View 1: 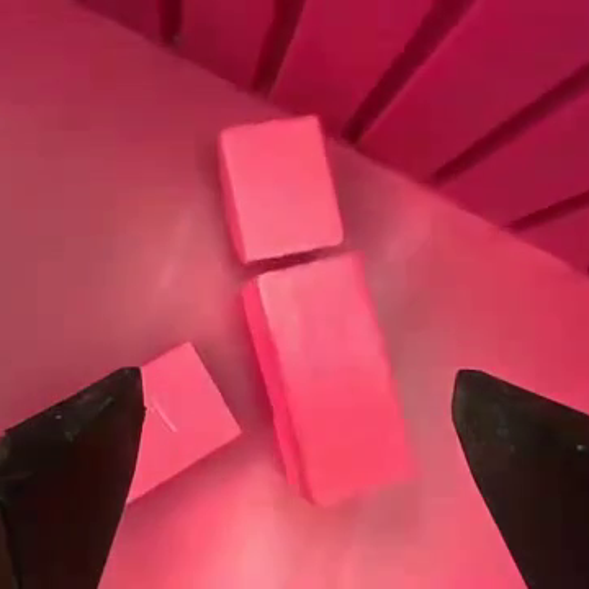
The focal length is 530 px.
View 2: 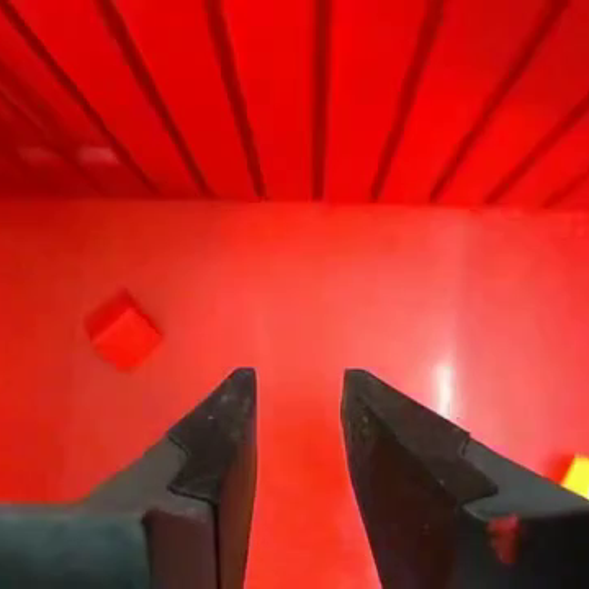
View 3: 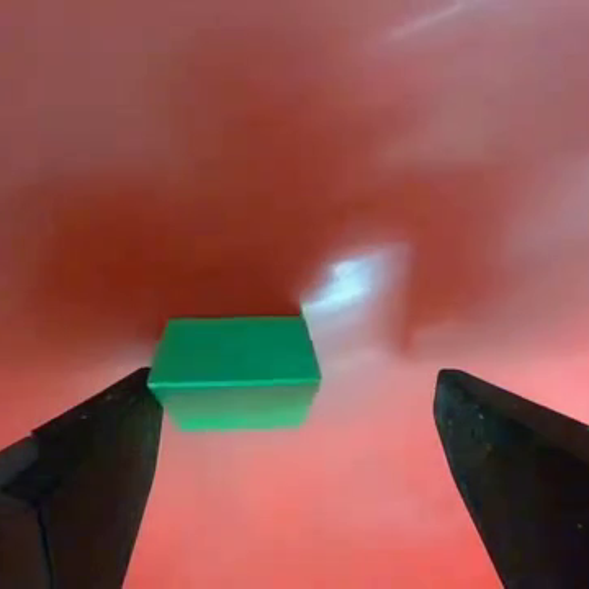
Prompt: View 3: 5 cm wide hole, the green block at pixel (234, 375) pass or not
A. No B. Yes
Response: B

